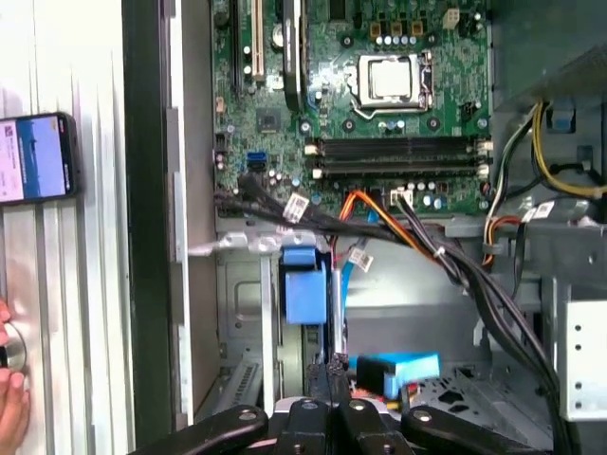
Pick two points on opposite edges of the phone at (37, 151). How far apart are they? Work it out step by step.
True span ≈ 7.9 cm
Endpoints: (34, 114), (41, 200)
Span in the image = √((41 − 34)² + (200 − 114)²) = 86 px
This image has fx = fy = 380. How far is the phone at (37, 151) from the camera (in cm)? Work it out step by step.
Distance from the camera = focal length × true span / span in the image = 380 × 7.9 / 86 = 34.9 cm
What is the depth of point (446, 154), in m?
0.324
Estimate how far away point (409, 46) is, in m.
0.330
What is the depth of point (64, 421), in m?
0.361
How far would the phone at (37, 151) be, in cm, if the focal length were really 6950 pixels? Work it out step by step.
Distance from the camera = focal length × true span / span in the image = 6950 × 7.9 / 86 = 638.4 cm
